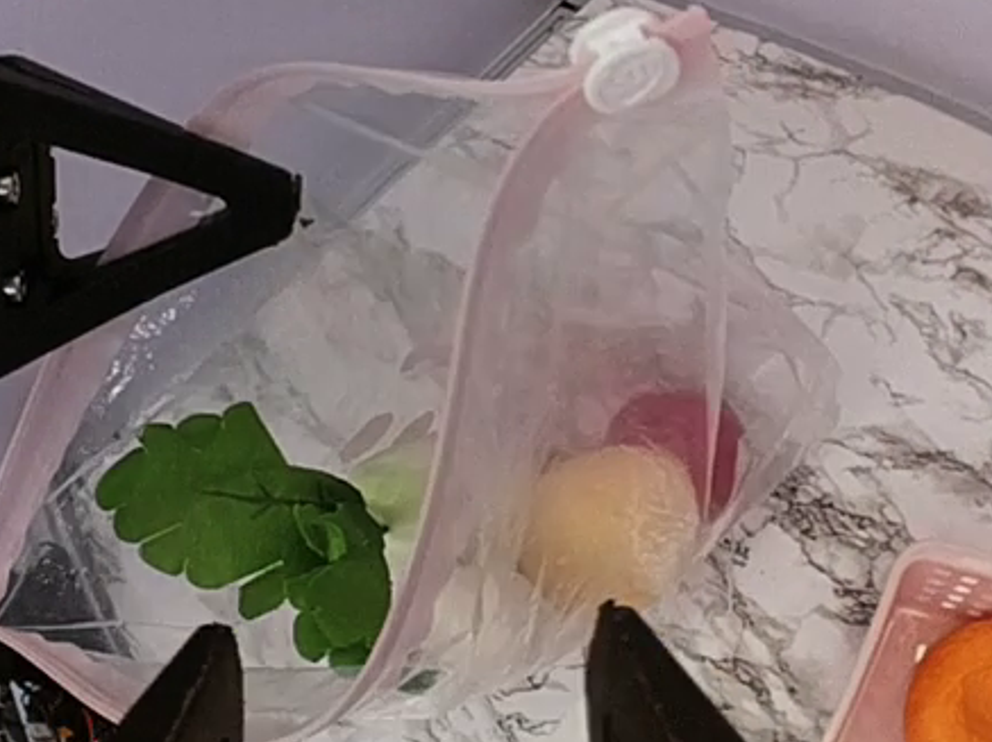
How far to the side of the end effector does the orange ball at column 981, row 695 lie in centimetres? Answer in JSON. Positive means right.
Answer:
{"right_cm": 25.3}
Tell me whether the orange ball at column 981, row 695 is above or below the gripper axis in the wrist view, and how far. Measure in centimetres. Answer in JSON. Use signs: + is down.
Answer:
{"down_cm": 18.9}
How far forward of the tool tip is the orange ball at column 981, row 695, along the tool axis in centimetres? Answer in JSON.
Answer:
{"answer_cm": 6.9}
